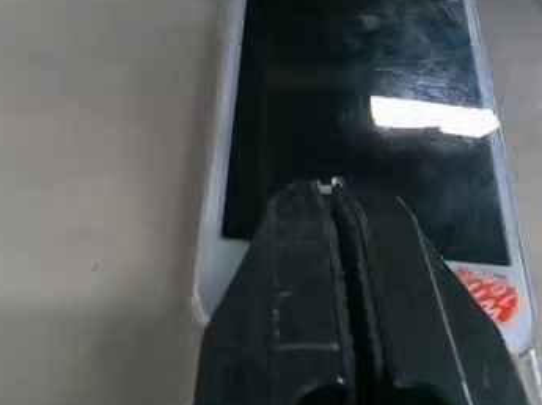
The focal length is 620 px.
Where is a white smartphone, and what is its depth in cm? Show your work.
Pixel: (355, 76)
Edges: (218, 98), (500, 133)
Span in pixels = sqrt((500 - 218)^2 + (133 - 98)^2) = 284 px
Actual span: about 5.5 cm
Depth = focal length * actual span / span in pixels = 620 * 5.5 / 284 = 12.0 cm
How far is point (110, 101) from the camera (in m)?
0.137
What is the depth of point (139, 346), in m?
0.105
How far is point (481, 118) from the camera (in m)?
0.122
